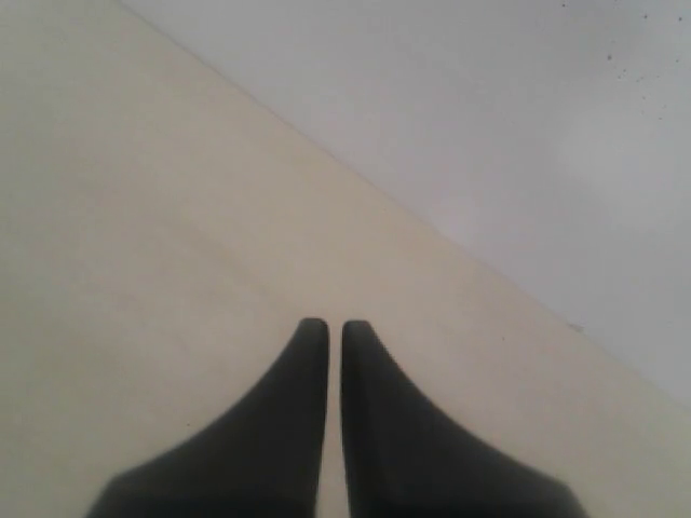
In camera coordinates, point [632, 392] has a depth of 66.2 centimetres.
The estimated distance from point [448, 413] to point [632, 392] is 35.4 centimetres.
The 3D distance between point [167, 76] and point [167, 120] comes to 9.6 centimetres.
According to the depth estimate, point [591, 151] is 61.1 centimetres from the camera.
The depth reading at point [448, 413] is 43.8 centimetres.
